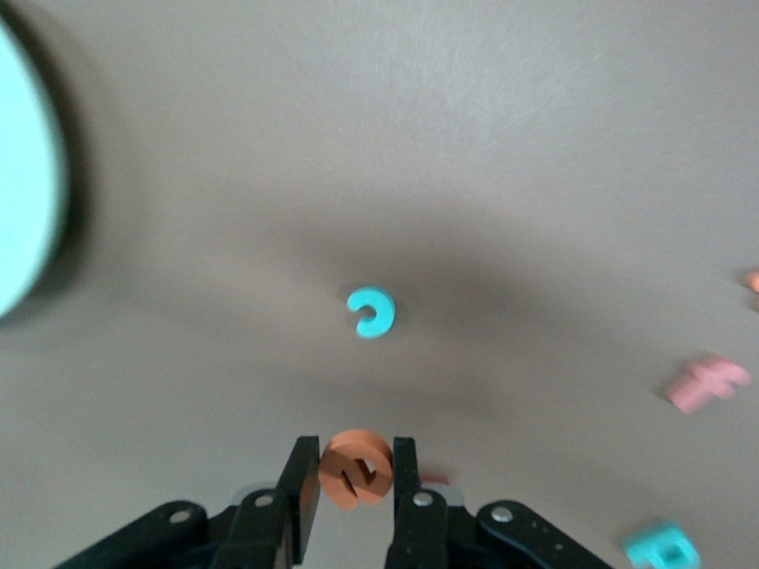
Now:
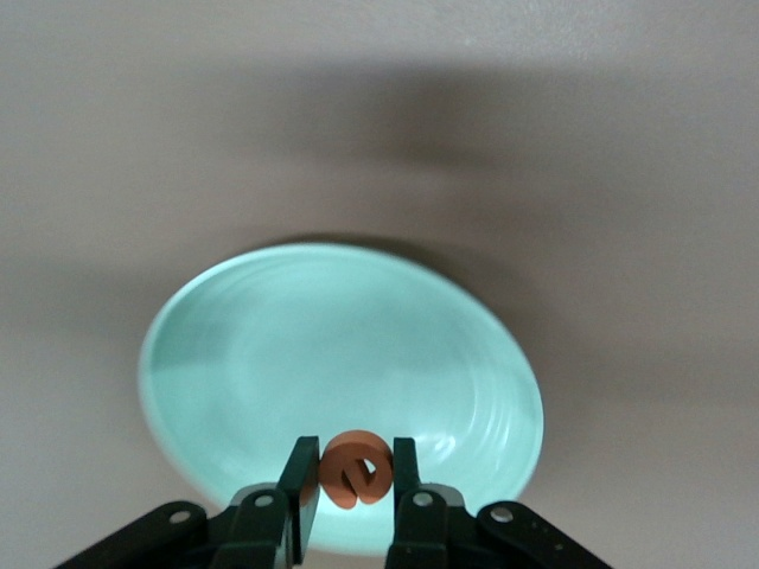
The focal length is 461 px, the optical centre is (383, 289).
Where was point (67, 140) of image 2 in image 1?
out of view
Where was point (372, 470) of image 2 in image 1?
moved
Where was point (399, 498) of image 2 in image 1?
on the gripper
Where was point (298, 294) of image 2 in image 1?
out of view
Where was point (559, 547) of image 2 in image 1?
on the gripper
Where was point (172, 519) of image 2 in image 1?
on the gripper
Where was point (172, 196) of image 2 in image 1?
out of view
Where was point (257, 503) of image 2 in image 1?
on the gripper
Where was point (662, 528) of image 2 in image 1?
[200, 414]
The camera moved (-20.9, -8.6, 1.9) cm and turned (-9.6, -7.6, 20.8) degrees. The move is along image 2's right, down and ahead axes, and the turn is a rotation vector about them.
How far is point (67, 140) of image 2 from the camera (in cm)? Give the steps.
Same point in image 1: out of view, so can't triangulate
Depth ≈ 19.6 cm
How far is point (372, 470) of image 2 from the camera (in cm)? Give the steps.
Same point in image 1: it moved, so can't triangulate
Depth ≈ 15.3 cm
